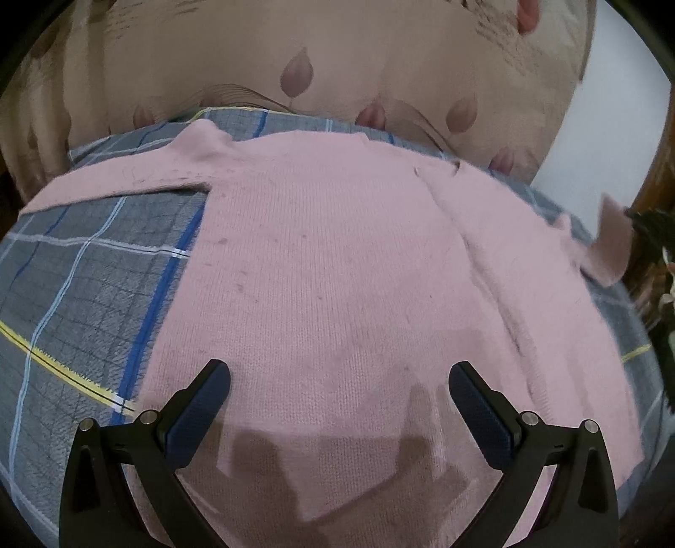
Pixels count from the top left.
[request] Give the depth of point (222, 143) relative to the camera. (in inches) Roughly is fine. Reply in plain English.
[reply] In camera coordinates, point (222, 143) has a depth of 9 in.
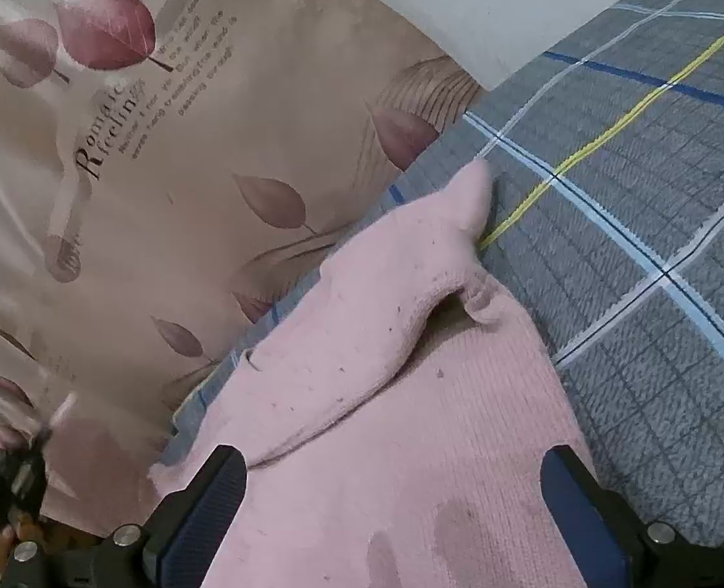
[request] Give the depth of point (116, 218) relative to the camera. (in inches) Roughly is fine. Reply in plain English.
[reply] In camera coordinates, point (116, 218) has a depth of 17 in.
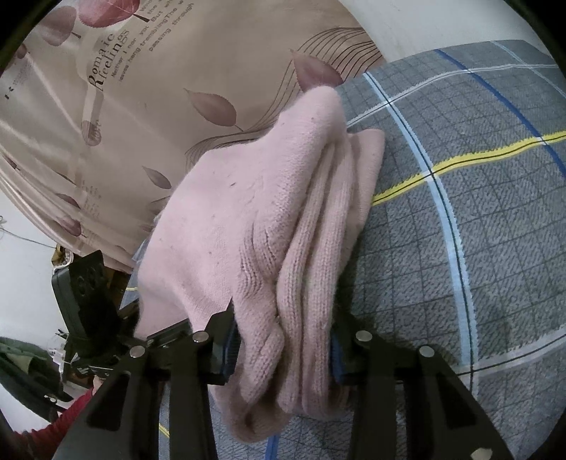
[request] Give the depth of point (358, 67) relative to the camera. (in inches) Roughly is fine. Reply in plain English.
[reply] In camera coordinates, point (358, 67) has a depth of 8 in.
